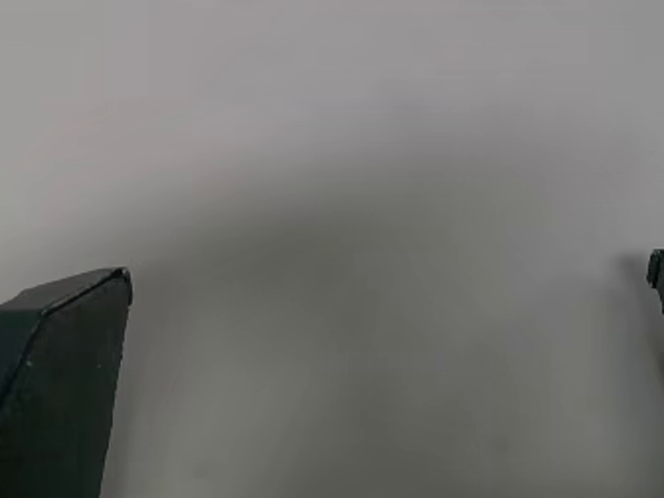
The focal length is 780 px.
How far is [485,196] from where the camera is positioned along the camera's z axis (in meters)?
0.118

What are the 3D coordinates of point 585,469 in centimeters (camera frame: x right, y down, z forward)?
(3.2, 2.8, 10.0)

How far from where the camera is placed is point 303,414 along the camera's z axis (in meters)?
0.105

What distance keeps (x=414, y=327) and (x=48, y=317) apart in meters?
0.051

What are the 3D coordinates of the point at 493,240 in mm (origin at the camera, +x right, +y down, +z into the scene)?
(24, -1, 115)

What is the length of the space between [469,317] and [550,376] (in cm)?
1.3

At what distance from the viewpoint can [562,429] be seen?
0.103m

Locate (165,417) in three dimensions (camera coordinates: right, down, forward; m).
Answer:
(-0.022, 0.022, 0.105)

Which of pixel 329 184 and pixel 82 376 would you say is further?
pixel 329 184

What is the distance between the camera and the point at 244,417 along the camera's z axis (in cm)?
10.5

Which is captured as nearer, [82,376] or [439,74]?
[82,376]

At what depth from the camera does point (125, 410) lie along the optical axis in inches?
4.16

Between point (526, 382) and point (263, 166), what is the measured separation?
0.051m

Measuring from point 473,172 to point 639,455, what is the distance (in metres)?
0.046

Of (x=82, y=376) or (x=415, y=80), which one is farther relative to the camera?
(x=415, y=80)

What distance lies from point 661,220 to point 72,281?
82 mm

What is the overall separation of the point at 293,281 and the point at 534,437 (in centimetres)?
3.9

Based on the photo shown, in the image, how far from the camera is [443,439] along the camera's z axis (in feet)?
0.337

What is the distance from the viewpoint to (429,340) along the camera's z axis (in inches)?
4.28

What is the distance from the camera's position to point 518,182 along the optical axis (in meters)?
0.119

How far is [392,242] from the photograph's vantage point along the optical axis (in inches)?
4.55
